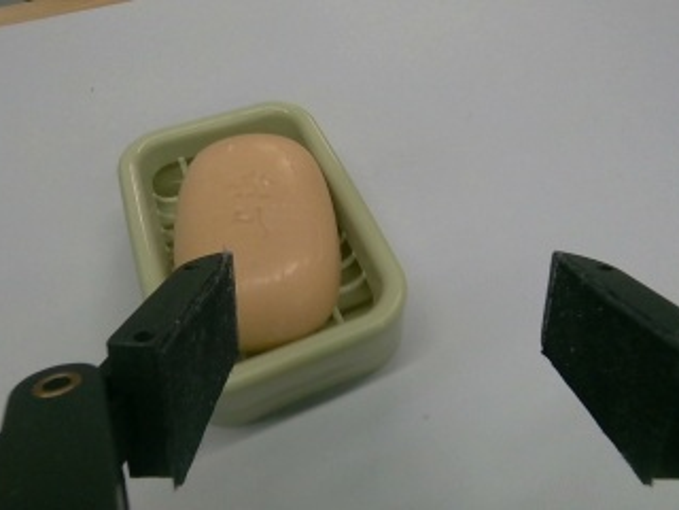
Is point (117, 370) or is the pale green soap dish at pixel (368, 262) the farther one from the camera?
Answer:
pale green soap dish at pixel (368, 262)
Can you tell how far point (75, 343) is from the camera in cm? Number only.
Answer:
17.7
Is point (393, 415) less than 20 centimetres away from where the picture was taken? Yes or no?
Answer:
yes
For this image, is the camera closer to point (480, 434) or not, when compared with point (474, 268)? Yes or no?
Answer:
yes
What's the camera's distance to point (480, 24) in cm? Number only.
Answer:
30.0
